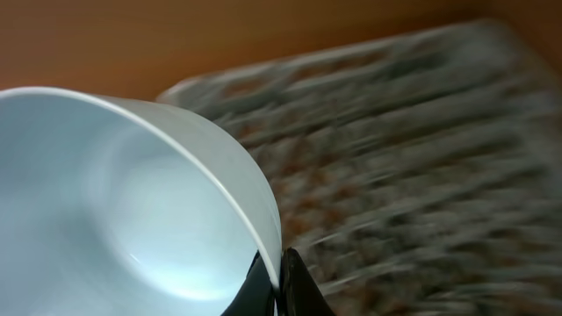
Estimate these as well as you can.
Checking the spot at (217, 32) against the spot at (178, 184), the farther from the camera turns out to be the spot at (217, 32).
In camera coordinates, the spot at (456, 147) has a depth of 15 inches.
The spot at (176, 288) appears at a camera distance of 5 inches.
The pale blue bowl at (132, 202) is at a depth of 5 inches.
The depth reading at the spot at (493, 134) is 16 inches.
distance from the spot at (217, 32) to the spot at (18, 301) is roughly 16 inches
